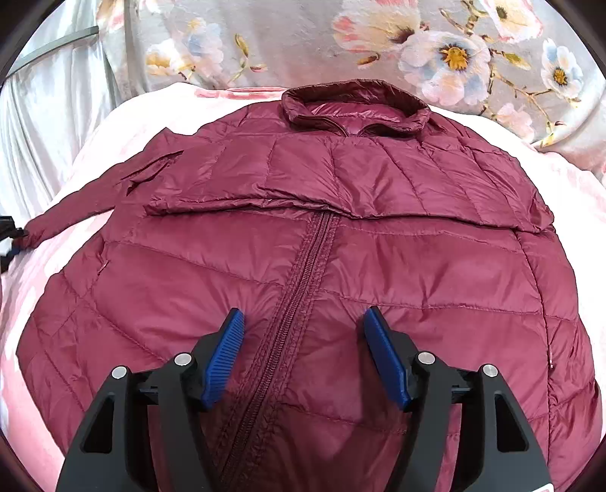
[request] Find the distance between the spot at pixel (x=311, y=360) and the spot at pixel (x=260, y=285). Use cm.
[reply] They're about 5.4 centimetres apart.
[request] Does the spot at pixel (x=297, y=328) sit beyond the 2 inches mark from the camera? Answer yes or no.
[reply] Yes.
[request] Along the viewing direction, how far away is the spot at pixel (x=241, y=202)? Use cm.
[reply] 17.6 centimetres from the camera.
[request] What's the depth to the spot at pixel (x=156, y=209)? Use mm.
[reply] I'd say 186 millimetres.
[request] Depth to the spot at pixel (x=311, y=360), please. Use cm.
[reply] It's about 10.9 centimetres away.
